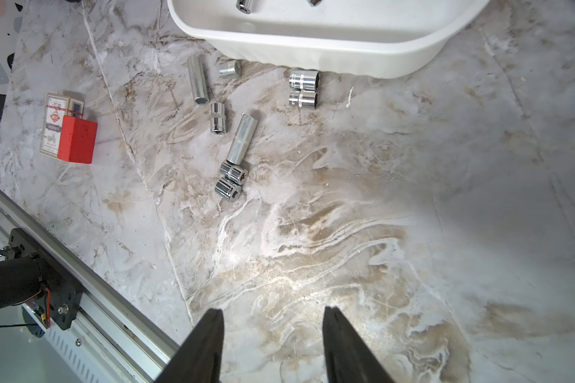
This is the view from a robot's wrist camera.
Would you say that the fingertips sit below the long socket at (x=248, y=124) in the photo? Yes.
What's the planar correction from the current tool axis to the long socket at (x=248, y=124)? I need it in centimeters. The gripper should go 2.9 centimeters left and 3.7 centimeters up.
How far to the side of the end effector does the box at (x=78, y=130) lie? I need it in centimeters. 27.8 centimeters left.
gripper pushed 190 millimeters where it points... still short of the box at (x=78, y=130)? yes
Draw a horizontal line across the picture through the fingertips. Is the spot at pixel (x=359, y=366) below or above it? In the picture, the spot at pixel (x=359, y=366) is below the fingertips.
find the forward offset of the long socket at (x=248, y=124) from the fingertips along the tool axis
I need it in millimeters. Estimated 174 millimeters.
